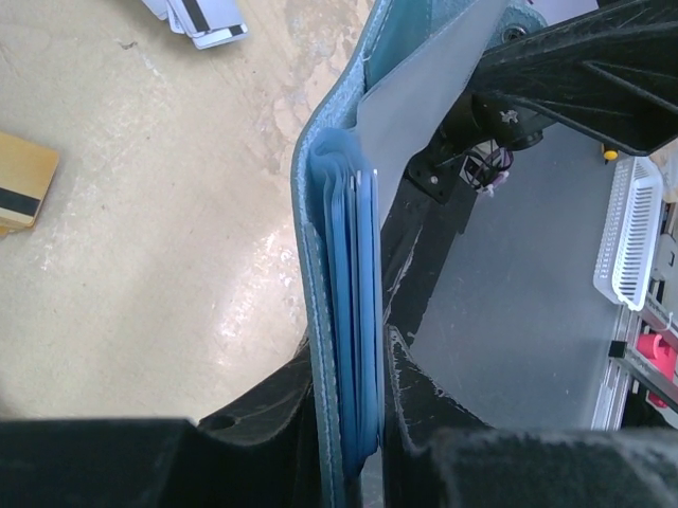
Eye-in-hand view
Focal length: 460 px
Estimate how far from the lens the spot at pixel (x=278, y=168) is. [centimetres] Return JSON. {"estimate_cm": 45.1}
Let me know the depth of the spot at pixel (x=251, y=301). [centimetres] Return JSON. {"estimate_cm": 42.8}
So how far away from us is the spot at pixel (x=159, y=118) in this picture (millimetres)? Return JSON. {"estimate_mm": 400}
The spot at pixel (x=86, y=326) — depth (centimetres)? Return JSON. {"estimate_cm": 36.2}
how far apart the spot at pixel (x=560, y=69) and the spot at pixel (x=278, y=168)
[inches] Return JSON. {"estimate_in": 13.2}
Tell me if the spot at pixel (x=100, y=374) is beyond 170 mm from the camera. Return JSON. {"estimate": true}
